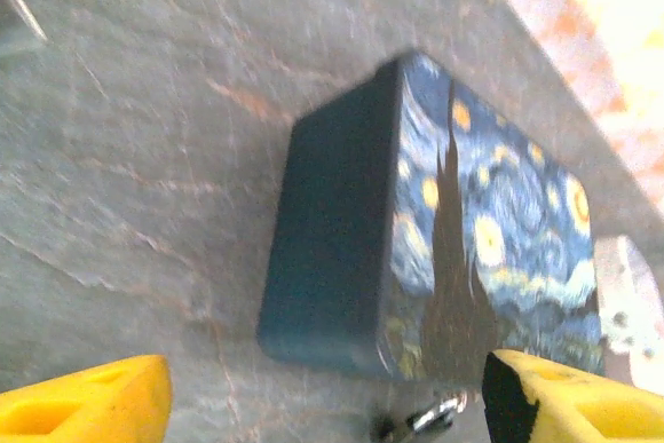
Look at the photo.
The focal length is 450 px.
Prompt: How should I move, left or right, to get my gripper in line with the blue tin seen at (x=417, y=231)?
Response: right

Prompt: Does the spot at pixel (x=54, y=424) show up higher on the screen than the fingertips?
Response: no

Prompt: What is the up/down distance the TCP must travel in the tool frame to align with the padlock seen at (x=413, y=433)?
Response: down: 4.2 inches

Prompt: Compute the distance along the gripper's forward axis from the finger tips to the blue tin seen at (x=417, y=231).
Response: 2.8 inches

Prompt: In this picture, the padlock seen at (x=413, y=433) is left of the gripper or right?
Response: right

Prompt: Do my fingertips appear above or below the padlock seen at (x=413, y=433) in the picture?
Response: above

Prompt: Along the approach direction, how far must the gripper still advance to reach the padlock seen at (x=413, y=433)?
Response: 2.7 inches

